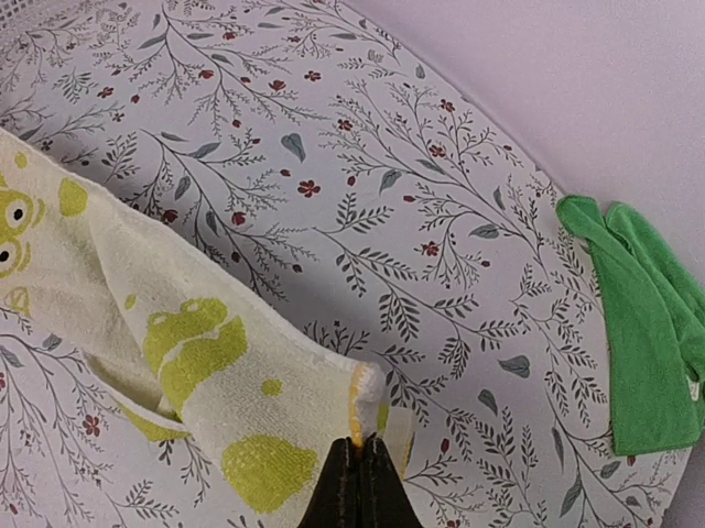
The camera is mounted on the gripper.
camera depth of the surface at (510,510) ... 22 centimetres
line length the surface at (277,211) to the surface at (128,141) ... 15 centimetres
true distance the surface at (587,495) to the surface at (510,510) ... 9 centimetres
distance from the surface at (394,33) to the surface at (44,261) ... 45 centimetres
the surface at (394,33) camera depth ... 42 centimetres
depth of the surface at (587,495) ... 23 centimetres
